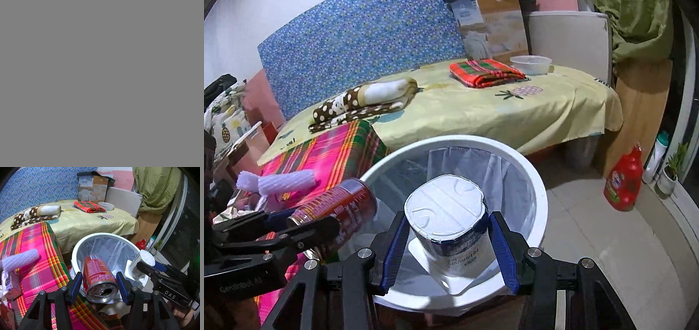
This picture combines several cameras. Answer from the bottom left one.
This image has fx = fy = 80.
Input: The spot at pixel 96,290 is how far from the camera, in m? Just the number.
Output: 0.088
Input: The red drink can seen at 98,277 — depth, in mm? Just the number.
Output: 88
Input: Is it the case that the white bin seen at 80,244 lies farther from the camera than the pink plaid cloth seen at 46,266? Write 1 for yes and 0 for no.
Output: 1
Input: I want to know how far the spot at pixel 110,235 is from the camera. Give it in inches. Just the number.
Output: 12.2
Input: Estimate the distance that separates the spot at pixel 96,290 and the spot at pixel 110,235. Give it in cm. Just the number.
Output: 24.9
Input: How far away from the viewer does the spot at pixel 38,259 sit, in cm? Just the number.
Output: 16.3
